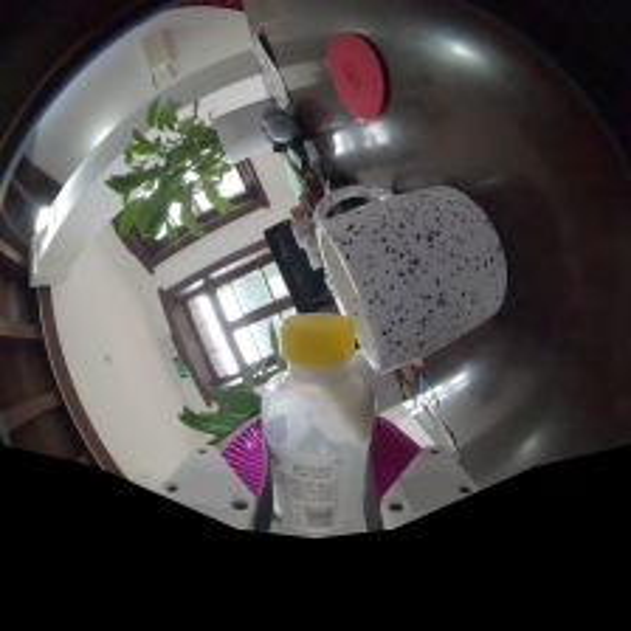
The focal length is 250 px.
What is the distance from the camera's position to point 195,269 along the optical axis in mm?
3204

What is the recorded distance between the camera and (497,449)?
14.3 centimetres

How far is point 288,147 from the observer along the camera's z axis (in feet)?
1.162

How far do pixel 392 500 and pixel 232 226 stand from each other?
353.8cm

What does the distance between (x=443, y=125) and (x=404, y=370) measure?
1.274 feet

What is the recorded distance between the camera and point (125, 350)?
2.426 meters

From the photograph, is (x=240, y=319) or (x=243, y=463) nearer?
(x=243, y=463)

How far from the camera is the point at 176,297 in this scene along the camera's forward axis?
3.361 metres

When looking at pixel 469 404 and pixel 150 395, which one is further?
pixel 150 395

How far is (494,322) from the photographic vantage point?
0.123 m

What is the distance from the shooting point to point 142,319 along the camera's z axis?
303.3 centimetres

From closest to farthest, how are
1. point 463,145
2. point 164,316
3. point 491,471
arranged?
point 463,145 < point 491,471 < point 164,316

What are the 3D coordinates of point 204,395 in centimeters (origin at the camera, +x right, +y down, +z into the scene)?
(-171.0, 123.5, 333.8)

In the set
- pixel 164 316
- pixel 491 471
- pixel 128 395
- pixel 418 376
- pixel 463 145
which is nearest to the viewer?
pixel 463 145

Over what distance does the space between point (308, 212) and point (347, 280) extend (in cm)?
32.1

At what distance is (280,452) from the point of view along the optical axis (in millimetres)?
98

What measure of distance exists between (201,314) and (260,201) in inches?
76.41

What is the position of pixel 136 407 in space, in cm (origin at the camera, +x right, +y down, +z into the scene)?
(-218.6, 112.3, 221.9)

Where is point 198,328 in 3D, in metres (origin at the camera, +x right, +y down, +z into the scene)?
(-1.877, 0.214, 3.611)

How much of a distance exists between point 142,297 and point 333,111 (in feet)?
13.397

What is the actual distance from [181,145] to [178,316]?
3.440m

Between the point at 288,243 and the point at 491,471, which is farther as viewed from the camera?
the point at 288,243

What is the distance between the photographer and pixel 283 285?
11.739 feet
